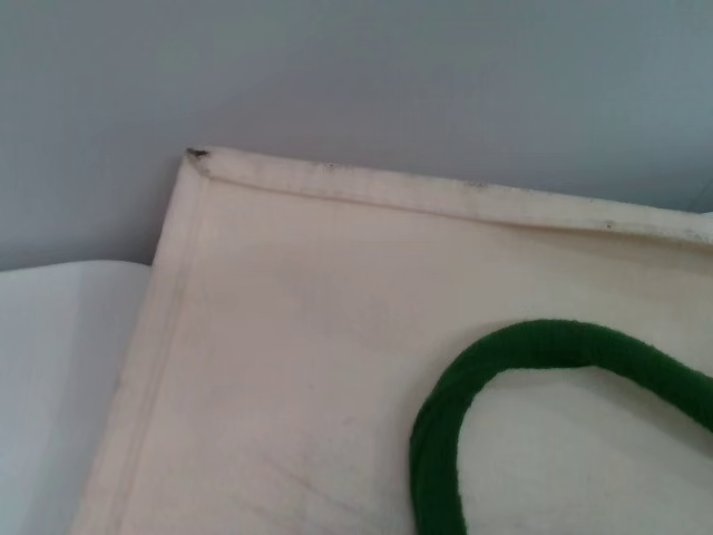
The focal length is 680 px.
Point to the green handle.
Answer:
(472, 367)

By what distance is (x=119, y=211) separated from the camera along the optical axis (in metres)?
0.204
